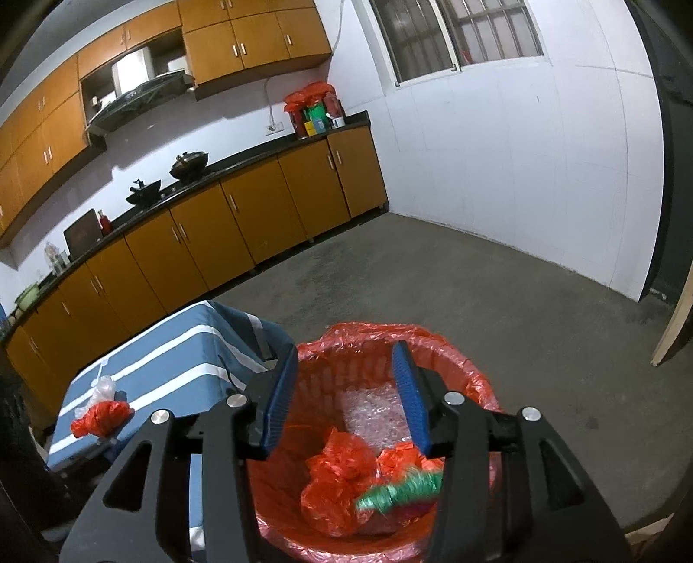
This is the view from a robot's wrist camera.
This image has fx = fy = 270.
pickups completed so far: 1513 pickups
Input: Tell me if the blue striped tablecloth at 182,347 is beyond 0.65 metres from the camera. Write 1 for yes and 0 for no.
Output: 0
Input: Give me the depth of point 495,367. Give it in m.
Output: About 0.75 metres.
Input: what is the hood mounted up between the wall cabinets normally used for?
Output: it's used to suck up smoke and steam from cooking.
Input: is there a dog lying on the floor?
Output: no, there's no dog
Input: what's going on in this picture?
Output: a two-fingered gripper is held over a red-lined bin with plastic bags in it, in a kitchen with brown cabinets and a grey floor.
Input: How far does point 520,221 sit from the blue striped tablecloth at 182,347 (m)?
Output: About 1.47 metres.
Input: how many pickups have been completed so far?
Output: 1513 pickups have been completed so far.
Input: Camera distance of point 367,151 (m)?
Output: About 1.89 metres.
